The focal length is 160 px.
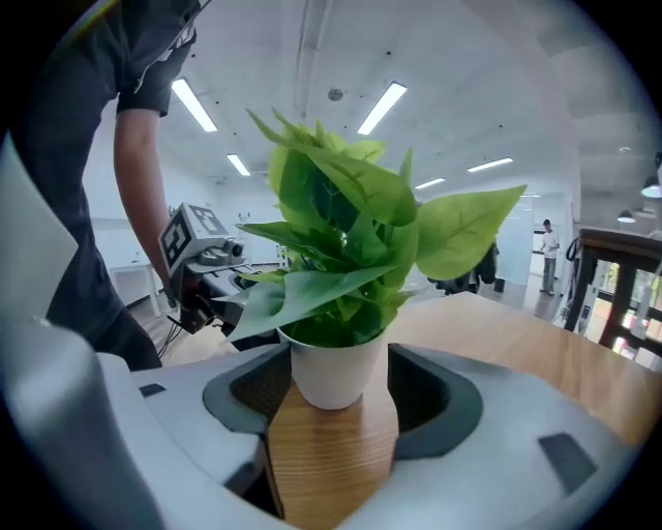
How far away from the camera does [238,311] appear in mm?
154

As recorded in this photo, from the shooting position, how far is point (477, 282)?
1.405 m

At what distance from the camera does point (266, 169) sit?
413.2 centimetres

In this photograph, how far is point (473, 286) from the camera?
4.605 ft

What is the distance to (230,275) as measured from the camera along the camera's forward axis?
19.2 cm

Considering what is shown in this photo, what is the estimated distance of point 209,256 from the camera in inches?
7.01

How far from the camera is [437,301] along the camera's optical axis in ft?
1.422

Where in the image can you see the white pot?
[331, 373]

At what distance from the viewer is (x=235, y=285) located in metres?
0.179

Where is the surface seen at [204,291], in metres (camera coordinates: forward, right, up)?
(0.159, -0.161, -0.028)
